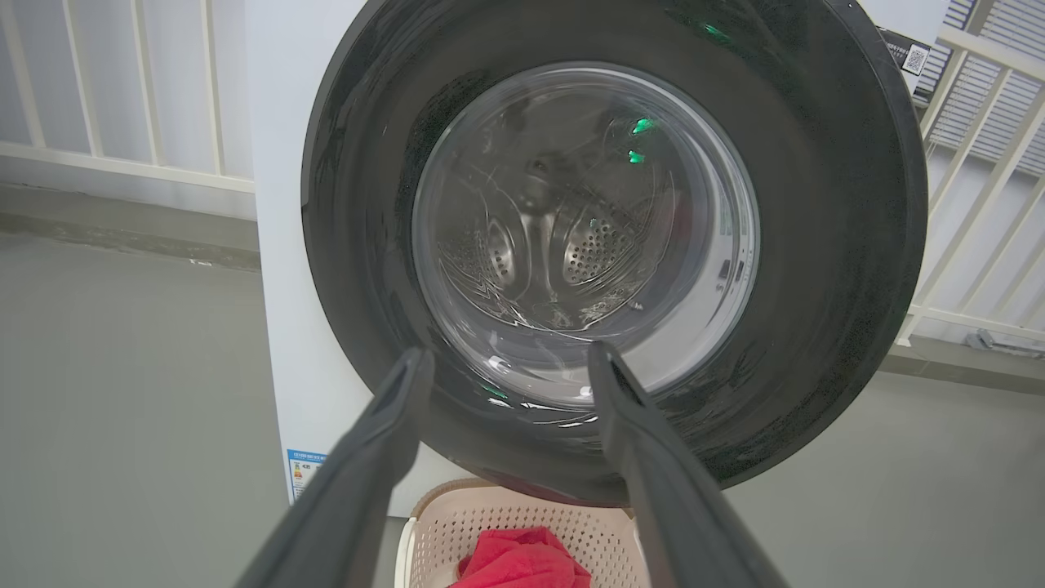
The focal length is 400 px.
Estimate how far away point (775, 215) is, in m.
0.274
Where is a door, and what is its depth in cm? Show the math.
Position in the image: (817, 245)
Endpoints: (307, 253), (922, 253)
Span in the image = 922 − 307 = 615 px
Real span ≈ 43.9 cm
Depth = focal length × real span ÷ span in the image = 400 × 43.9 ÷ 615 = 28.6 cm
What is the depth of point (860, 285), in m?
0.255
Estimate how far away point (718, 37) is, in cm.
23.9
